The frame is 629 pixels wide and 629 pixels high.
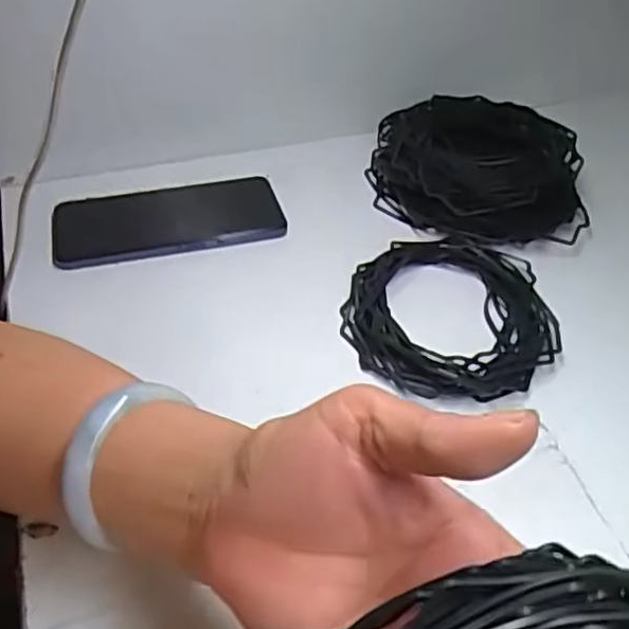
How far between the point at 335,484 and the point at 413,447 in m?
0.034

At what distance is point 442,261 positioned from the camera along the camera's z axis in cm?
49.6

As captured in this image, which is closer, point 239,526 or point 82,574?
point 239,526

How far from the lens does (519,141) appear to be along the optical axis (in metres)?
0.551

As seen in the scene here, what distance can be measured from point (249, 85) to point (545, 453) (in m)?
0.350

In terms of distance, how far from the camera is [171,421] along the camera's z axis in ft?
0.904

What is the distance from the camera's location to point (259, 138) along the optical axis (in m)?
0.596

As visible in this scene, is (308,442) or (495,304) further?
(495,304)

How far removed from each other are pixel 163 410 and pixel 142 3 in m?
0.348

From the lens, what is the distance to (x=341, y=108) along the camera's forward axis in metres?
0.585

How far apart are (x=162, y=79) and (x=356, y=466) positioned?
0.446 m

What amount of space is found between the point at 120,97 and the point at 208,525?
462 millimetres

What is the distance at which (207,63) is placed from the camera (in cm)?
53.8

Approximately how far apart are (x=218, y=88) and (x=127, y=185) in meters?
0.106

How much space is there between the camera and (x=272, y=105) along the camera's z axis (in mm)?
564

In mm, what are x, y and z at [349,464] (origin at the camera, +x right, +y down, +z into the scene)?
(11, 45, 210)

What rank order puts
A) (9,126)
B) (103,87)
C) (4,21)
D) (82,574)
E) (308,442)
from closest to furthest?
(308,442) → (82,574) → (4,21) → (9,126) → (103,87)

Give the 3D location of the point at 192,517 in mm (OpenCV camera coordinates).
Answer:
(-42, 70, 243)

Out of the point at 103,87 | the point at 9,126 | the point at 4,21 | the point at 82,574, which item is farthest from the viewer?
the point at 103,87

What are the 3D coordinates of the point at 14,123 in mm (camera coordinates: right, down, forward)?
(-216, -138, 504)

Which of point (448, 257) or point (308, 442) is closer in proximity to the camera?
point (308, 442)

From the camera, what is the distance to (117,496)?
0.268m

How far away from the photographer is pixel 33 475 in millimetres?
316
